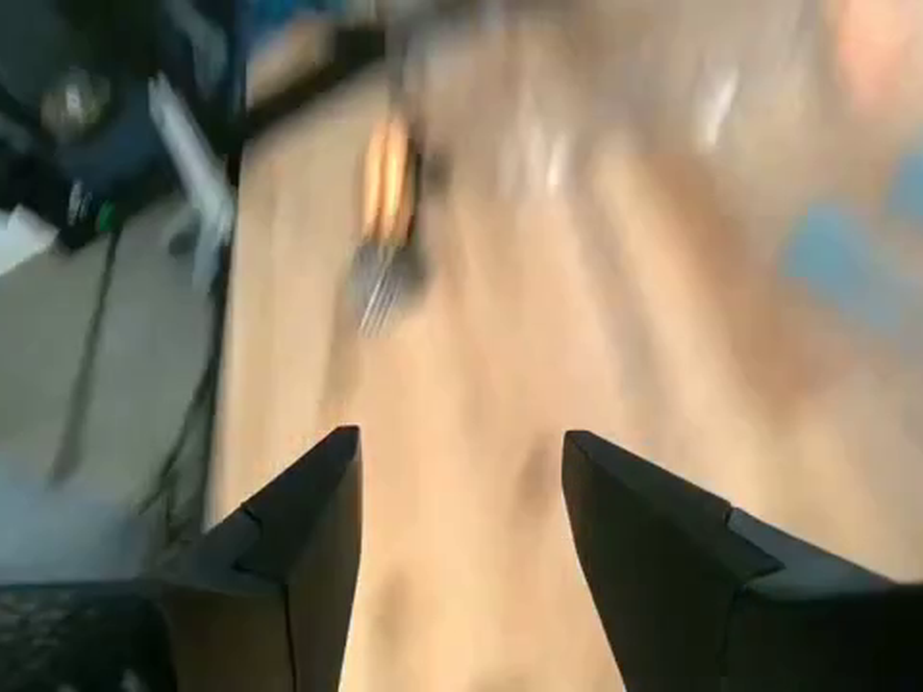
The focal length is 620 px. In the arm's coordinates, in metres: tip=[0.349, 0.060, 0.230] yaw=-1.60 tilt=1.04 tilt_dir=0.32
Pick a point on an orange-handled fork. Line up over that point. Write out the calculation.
Orange-handled fork: pixel (385, 212)
Spot straight below the gripper: (706, 635)
Error right in the image: about -0.165 m
Error up in the image: about 0.320 m
Image right, in the arm's axes = (cos(yaw), sin(yaw)) = (cos(-1.60), sin(-1.60)) = (-0.029, -1.000)
Image up, in the arm's axes = (-sin(yaw), cos(yaw)) = (1.000, -0.029)
Move = error right * image right + error up * image up = -0.165 * (-0.029, -1.000) + 0.320 * (1.000, -0.029) = (0.325, 0.156) m
Target = tip + move = (0.349, 0.060) + (0.325, 0.156) = (0.674, 0.216) m
Distance to move = sqrt(0.325^2 + 0.156^2) = 0.361 m
Lined up before the move (within 0.02 m)? 0.361 >= 0.02, so no
